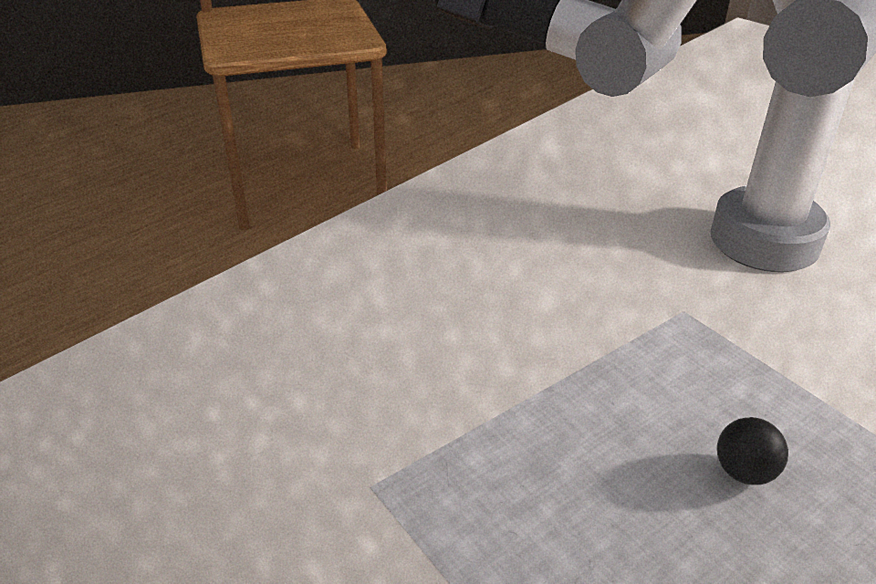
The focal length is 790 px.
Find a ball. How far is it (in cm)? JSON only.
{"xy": [752, 451], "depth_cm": 45.7}
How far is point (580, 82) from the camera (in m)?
2.922
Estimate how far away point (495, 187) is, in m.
0.761
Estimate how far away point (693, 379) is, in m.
0.553
